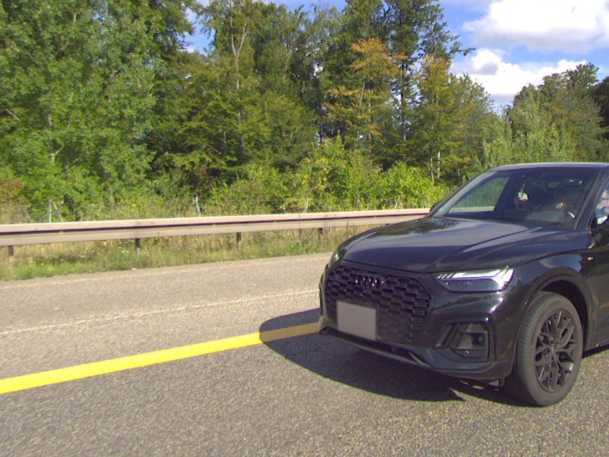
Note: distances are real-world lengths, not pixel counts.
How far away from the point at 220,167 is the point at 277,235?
33383 mm

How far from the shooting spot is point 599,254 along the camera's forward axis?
4424mm

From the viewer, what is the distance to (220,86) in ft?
145

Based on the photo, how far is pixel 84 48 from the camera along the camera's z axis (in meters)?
19.7

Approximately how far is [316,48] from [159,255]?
2650 inches

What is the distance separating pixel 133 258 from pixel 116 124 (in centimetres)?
1225

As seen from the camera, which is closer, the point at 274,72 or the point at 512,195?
the point at 512,195

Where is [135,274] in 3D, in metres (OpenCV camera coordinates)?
(-2.47, 0.63, 9.43)

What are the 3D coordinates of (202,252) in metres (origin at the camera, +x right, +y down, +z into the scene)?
(-1.79, 0.39, 11.21)

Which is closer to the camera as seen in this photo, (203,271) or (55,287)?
(55,287)

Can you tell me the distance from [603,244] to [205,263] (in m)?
7.25

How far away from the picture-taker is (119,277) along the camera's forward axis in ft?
30.4

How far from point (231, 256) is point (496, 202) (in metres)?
6.11

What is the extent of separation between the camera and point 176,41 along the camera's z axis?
48.5 meters

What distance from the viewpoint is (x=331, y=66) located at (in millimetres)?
75135

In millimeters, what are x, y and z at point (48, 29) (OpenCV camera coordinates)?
(-8003, -6008, 19609)

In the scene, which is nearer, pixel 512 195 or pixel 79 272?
pixel 512 195

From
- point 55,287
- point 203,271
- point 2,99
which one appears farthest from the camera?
point 2,99

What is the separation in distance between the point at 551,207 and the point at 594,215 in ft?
1.81

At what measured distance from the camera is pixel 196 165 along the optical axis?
143ft

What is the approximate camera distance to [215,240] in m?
12.6

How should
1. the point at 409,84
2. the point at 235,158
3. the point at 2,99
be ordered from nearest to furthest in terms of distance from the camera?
the point at 2,99 → the point at 235,158 → the point at 409,84

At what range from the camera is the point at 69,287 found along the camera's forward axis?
8460 millimetres
